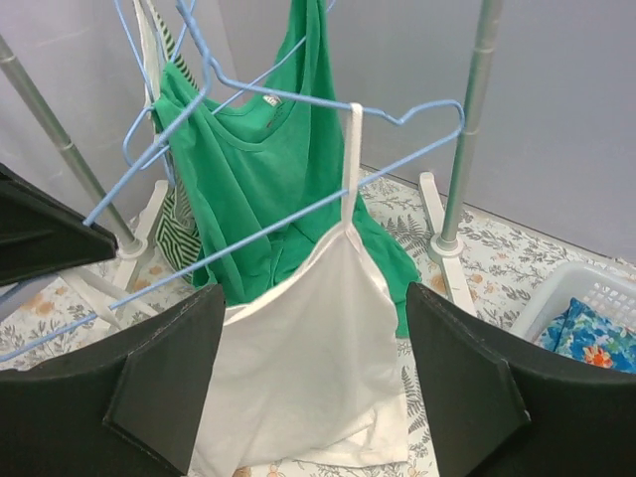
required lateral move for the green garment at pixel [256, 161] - left
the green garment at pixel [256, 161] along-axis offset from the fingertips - 32 cm
